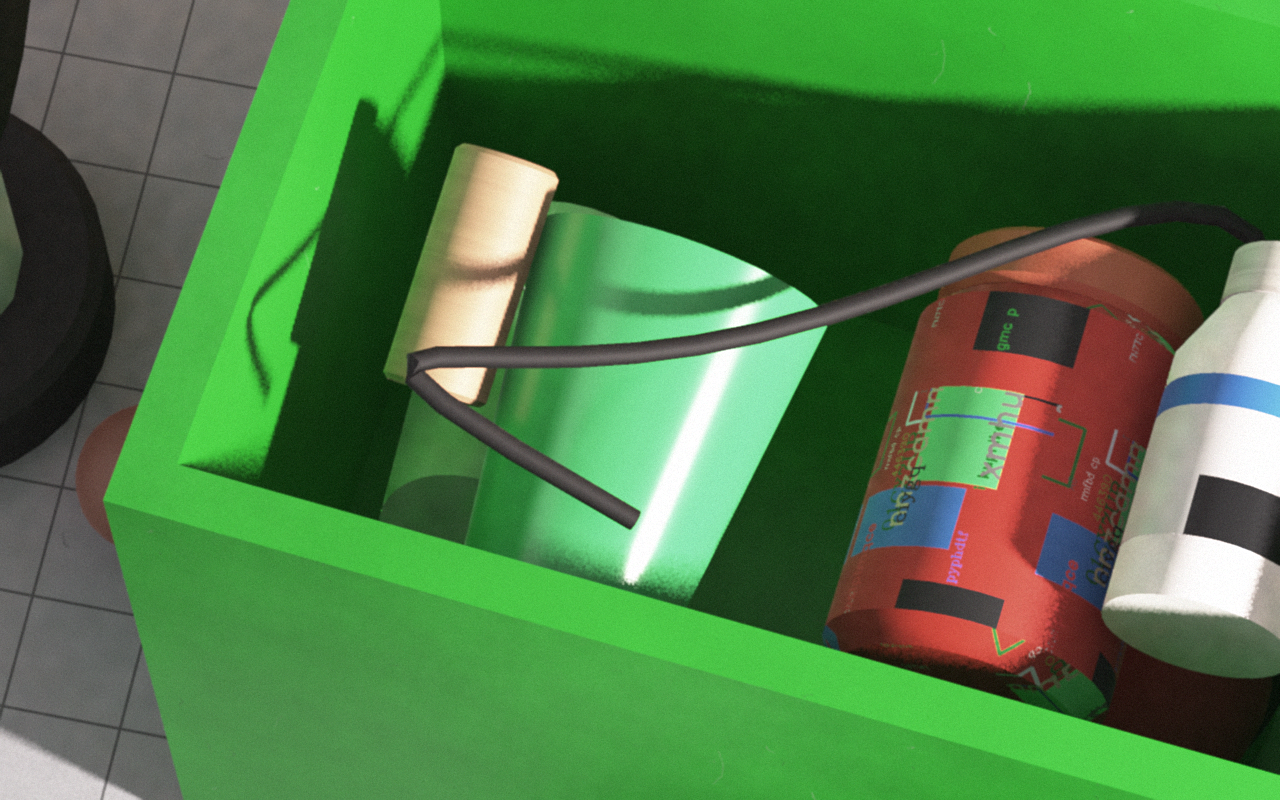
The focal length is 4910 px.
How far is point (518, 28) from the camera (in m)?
1.231
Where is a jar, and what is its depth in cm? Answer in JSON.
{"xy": [1014, 475], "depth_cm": 112.2}
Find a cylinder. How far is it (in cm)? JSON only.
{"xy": [473, 264], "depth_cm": 113.8}
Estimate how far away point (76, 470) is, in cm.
128.6
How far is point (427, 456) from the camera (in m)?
1.183
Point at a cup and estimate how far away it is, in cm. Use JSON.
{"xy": [636, 413], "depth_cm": 112.4}
